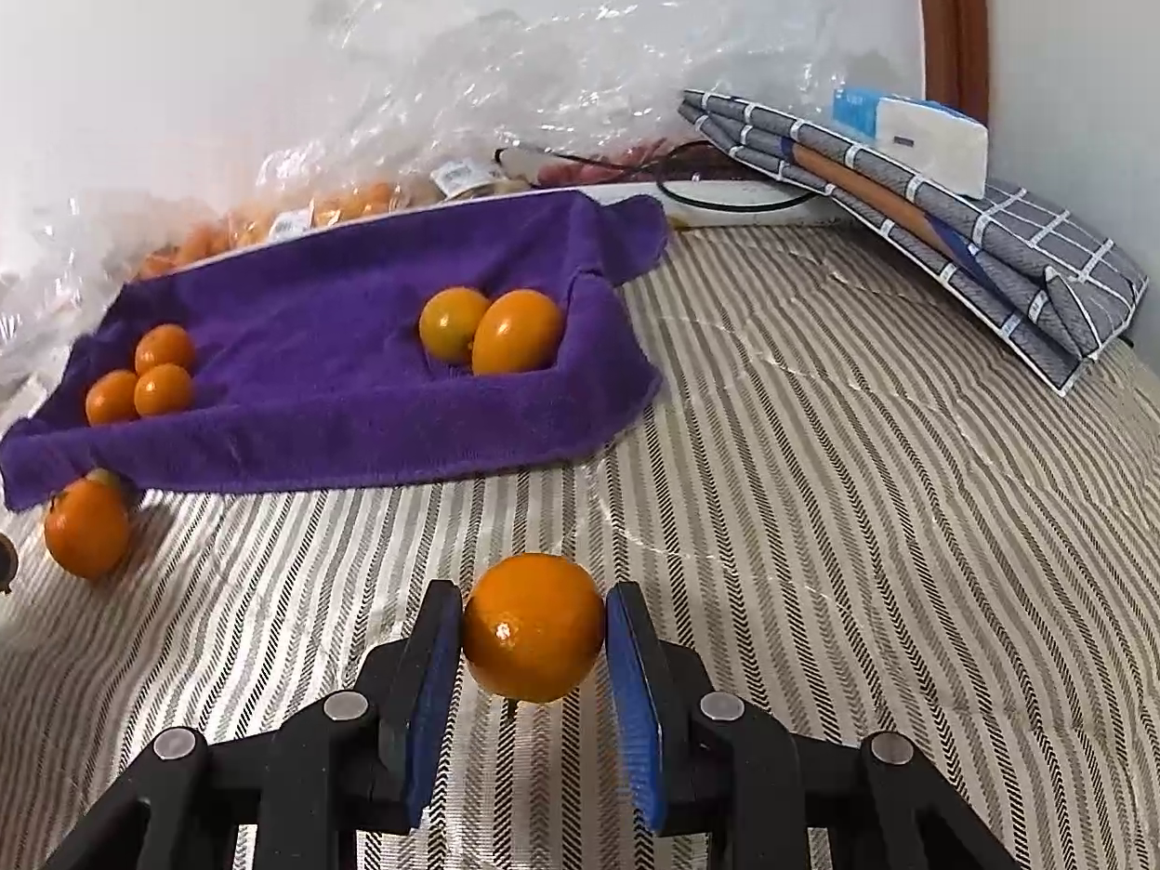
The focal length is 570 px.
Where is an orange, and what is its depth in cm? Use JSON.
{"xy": [534, 614], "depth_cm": 10.9}
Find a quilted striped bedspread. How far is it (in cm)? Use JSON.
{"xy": [850, 501], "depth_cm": 16.8}
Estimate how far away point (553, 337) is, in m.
0.212
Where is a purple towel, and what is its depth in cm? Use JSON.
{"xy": [344, 304], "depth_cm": 32.8}
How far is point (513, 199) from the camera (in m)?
0.330
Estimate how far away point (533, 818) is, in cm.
11.4
